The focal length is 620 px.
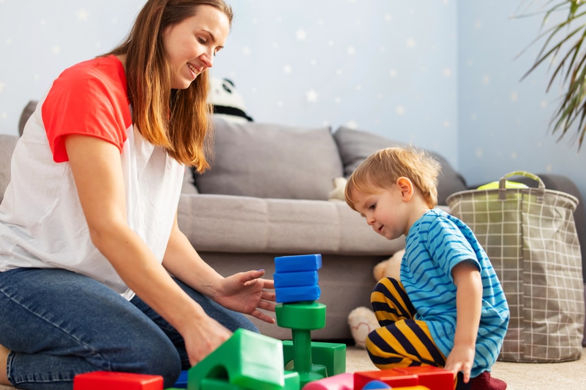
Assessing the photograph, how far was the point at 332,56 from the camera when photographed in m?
3.03

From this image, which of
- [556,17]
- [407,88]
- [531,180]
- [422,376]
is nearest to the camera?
[422,376]

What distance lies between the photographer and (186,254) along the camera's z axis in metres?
1.38

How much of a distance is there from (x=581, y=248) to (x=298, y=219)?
108 centimetres

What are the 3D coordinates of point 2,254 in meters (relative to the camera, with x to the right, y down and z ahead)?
(-0.56, 0.11, 1.18)

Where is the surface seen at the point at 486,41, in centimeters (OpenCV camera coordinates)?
(96, -76, 309)

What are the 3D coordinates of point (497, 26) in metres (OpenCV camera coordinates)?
(0.99, -0.82, 3.02)

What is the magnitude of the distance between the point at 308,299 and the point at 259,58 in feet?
6.49

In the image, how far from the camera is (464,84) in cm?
324

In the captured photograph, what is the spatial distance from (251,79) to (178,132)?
5.24 feet

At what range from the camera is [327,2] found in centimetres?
304

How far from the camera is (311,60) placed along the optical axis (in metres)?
2.99

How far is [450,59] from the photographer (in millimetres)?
3278

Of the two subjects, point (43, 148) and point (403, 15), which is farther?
point (403, 15)

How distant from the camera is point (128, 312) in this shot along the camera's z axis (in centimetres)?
108

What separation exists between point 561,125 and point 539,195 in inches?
35.3

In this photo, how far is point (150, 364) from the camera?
1.04 metres

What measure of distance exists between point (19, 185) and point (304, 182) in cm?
144

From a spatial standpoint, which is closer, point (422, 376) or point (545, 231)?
point (422, 376)

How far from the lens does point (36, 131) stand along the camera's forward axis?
3.89 feet

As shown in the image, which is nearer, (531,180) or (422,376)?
(422,376)

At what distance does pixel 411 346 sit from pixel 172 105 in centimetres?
71

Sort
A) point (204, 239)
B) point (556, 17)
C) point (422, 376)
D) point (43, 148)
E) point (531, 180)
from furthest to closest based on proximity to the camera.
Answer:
point (556, 17) > point (531, 180) > point (204, 239) > point (43, 148) > point (422, 376)
